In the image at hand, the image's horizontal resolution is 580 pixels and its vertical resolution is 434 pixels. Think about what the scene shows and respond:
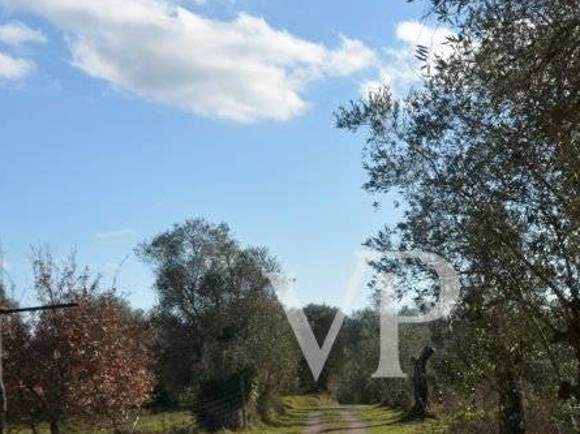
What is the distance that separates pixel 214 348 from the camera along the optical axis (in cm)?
4923

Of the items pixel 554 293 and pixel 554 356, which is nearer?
pixel 554 293

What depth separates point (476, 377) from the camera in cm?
1603

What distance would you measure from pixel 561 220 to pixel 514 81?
5999 millimetres

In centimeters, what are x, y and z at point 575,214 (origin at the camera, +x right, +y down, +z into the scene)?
(375, -3, 1197)

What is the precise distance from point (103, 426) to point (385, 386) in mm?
26621

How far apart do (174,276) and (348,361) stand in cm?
2156

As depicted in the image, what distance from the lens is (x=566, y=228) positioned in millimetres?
12780

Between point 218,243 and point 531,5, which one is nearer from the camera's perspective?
point 531,5

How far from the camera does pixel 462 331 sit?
52.9ft

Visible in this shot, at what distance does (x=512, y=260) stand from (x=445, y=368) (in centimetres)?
385

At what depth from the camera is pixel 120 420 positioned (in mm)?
32751

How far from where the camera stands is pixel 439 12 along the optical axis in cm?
742

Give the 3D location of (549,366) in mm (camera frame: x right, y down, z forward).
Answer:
(5016, 2889, 17361)

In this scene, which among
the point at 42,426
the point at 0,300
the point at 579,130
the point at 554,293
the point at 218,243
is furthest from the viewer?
the point at 218,243

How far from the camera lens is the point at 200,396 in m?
44.8

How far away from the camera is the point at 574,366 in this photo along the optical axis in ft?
54.8

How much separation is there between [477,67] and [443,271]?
623 centimetres

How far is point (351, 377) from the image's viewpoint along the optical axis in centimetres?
7232

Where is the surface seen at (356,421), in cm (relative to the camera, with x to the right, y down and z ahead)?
(351, 1081, 4789)

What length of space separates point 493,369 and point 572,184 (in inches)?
254

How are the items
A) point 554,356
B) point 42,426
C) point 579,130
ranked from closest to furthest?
point 579,130
point 554,356
point 42,426

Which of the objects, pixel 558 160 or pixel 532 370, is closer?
pixel 558 160
